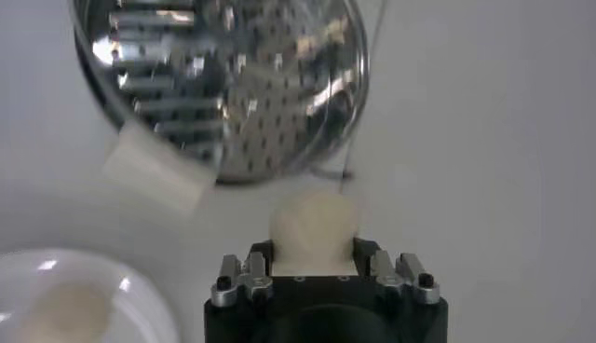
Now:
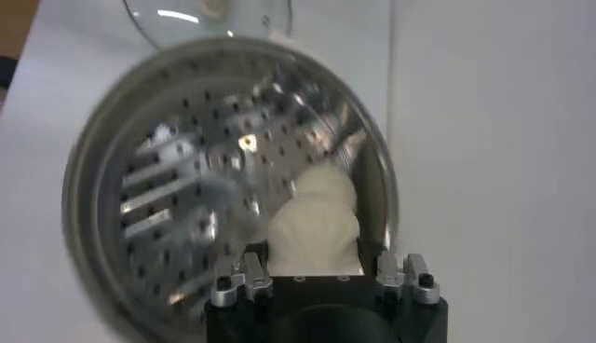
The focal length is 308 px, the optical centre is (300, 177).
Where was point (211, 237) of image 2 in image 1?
[193, 74]
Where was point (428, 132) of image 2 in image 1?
[400, 80]
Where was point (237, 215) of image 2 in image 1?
[221, 65]
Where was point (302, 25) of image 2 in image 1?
out of view
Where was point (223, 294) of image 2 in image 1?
on the gripper
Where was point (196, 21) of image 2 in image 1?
out of view
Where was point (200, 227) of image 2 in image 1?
[185, 62]
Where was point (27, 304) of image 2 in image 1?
out of view
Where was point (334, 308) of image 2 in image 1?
on the gripper
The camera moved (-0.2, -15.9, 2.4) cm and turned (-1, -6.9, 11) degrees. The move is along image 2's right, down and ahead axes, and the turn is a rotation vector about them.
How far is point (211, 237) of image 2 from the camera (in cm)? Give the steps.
Match in image 1: (193, 74)
Lens distortion: small
With the camera's turn undone = (193, 74) rotated by (1, 6.9, -11) degrees = (215, 90)
Parallax in y = 90 − 237 = -147 px
Pixels from centre = 90 − 177 = -87 px
Depth = (focal length × move down − pixels from centre × move ahead) / parallax = (308 × (-15.9) − (-87) × 2.4) / (-147) = (-4897.2 − (-208.8)) / (-147) = -4688.4 / (-147) = 31.9 cm
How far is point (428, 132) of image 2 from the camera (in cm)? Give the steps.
Match in image 1: (400, 80)
Lens distortion: small
With the camera's turn undone = (400, 80) rotated by (1, 6.9, -11) degrees = (421, 48)
Parallax in y = 48 − 132 = -84 px
Pixels from centre = 48 − 177 = -129 px
Depth = (focal length × move down − pixels from centre × move ahead) / parallax = (308 × (-15.9) − (-129) × 2.4) / (-84) = (-4897.2 − (-309.6)) / (-84) = -4587.6 / (-84) = 54.6 cm
